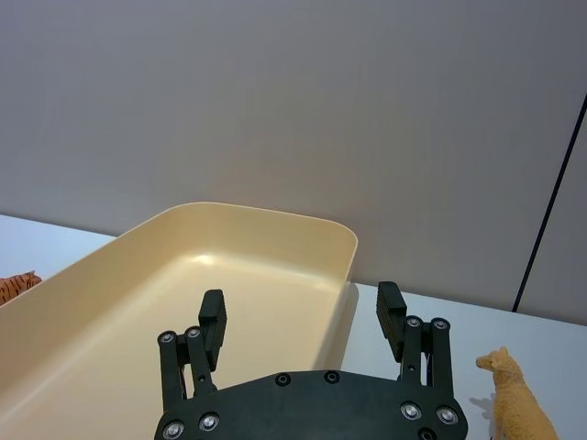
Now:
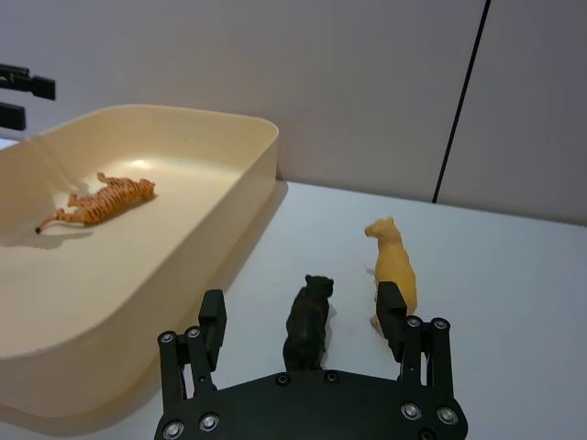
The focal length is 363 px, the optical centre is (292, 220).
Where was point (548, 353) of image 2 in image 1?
out of view
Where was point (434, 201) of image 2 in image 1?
[514, 310]
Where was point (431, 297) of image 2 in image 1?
out of view
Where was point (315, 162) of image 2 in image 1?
[387, 265]
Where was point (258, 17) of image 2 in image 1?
[341, 130]
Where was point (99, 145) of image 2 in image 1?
[167, 241]
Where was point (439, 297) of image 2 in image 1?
out of view
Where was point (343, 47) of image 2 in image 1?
[426, 160]
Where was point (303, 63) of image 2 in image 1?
[382, 173]
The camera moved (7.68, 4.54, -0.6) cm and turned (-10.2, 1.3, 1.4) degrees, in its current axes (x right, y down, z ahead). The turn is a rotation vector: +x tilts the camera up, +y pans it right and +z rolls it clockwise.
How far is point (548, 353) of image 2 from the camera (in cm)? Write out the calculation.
In image 1: out of view, so can't triangulate
Estimated depth ≈ 25.7 cm
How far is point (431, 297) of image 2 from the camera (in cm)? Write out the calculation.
In image 1: out of view, so can't triangulate
Estimated depth ≈ 30.6 cm
